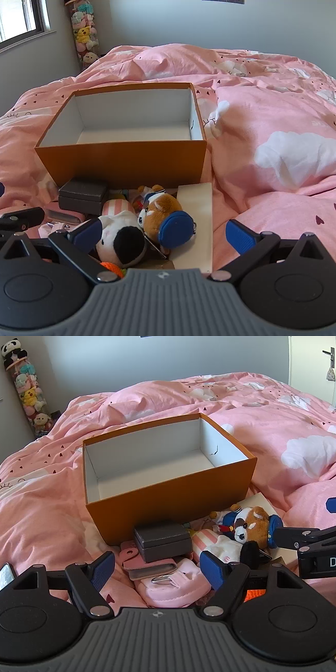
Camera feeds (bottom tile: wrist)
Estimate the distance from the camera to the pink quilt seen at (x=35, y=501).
about 289 millimeters
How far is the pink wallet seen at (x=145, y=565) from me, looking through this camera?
about 262 millimeters
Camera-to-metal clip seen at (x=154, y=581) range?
about 249 millimeters
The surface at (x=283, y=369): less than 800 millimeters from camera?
no
